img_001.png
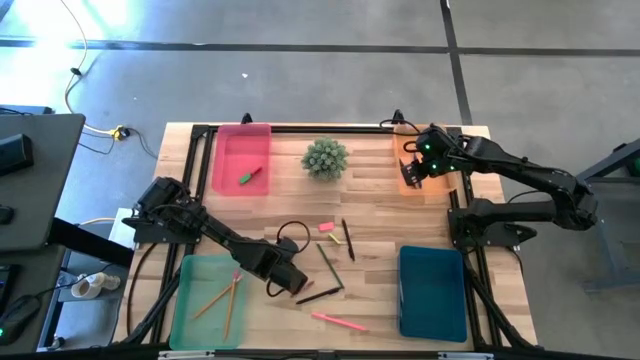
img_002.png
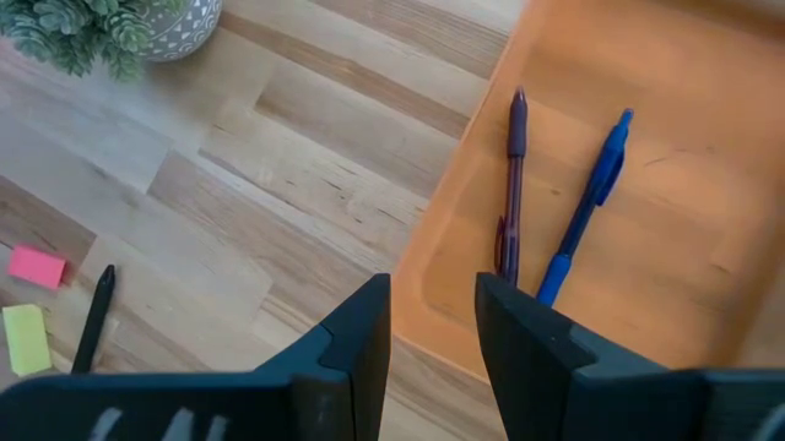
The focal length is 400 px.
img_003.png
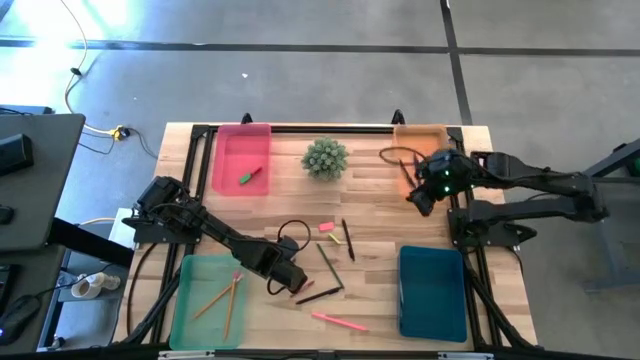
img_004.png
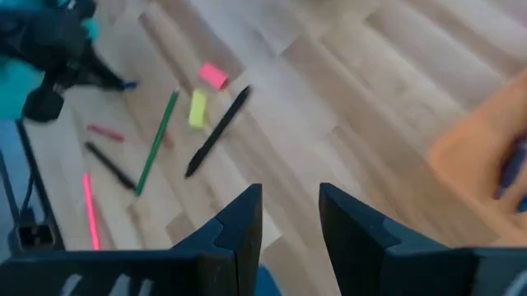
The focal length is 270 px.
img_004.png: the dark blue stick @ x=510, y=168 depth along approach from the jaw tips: 11.3 centimetres
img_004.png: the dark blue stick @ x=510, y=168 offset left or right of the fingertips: right 19.8 centimetres
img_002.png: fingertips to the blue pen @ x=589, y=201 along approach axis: 13.5 centimetres
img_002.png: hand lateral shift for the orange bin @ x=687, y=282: right 16.1 centimetres
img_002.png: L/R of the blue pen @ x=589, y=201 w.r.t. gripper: right
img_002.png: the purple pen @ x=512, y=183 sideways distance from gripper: right 6.0 centimetres
